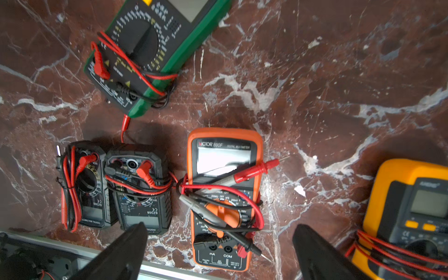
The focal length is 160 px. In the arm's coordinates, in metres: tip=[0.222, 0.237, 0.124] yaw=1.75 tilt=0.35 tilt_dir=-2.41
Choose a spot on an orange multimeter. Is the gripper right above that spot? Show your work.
Orange multimeter: at (224, 151)
Where the gripper would land: (230, 189)
Error right in the image ≈ -0.008 m
Error up in the image ≈ 0.029 m
Image right, in the arm's axes = (cos(yaw), sin(yaw)) = (cos(1.75), sin(1.75)) = (-0.178, 0.984)
Image up, in the arm's axes = (-sin(yaw), cos(yaw)) = (-0.984, -0.178)
Move = error right * image right + error up * image up = -0.008 * (-0.178, 0.984) + 0.029 * (-0.984, -0.178) = (-0.027, -0.013) m
New position = tip + move = (0.222, 0.237) + (-0.027, -0.013) = (0.195, 0.224) m
Length of the move = sqrt((-0.027)^2 + (-0.013)^2) = 0.030 m
Lined up (within 0.02 m)? 0.030 >= 0.02, so no
